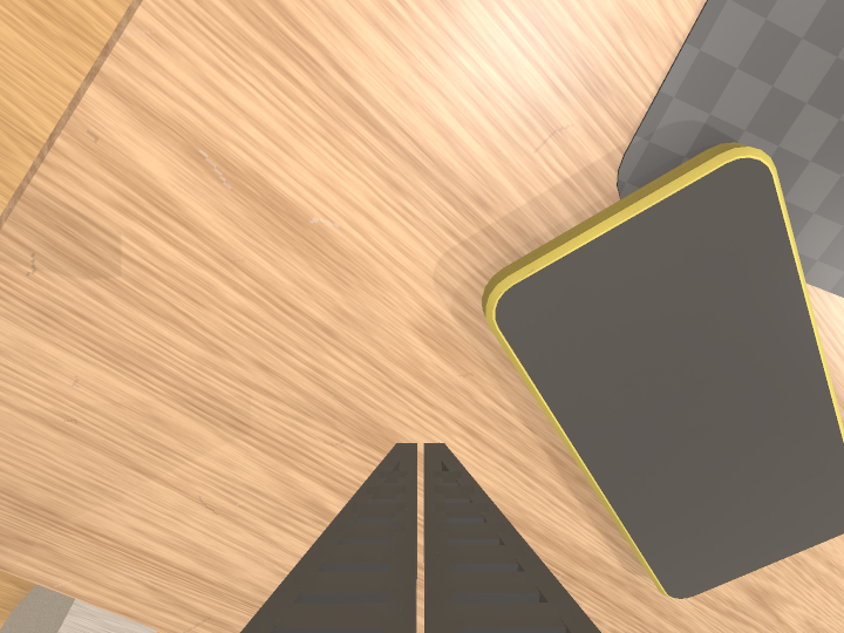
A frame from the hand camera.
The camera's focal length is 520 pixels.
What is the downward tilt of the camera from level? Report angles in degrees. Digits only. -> 61
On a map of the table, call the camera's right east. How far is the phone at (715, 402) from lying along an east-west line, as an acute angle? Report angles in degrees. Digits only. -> 58
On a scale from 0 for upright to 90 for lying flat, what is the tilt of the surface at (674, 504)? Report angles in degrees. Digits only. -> 90
